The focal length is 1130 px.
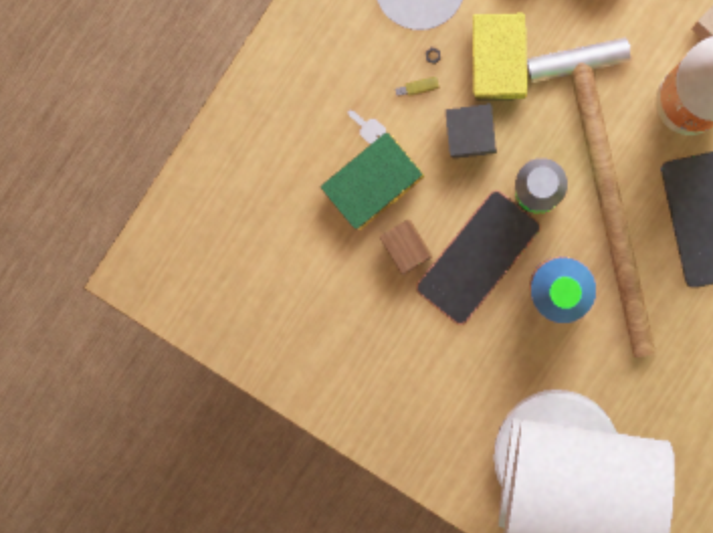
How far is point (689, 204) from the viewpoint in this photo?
119.4 centimetres

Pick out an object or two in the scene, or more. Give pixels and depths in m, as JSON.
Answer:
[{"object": "bottle", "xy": [540, 184], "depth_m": 1.073}]

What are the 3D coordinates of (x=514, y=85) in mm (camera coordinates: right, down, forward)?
(167, -193, 1185)

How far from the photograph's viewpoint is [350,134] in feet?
4.101

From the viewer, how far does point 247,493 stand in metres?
1.922

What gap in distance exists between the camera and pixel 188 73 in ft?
6.296

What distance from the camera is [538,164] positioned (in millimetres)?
1103

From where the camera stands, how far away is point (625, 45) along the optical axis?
3.876 ft

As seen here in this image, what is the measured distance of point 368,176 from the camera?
1.208m

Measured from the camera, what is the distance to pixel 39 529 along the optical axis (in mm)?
1968
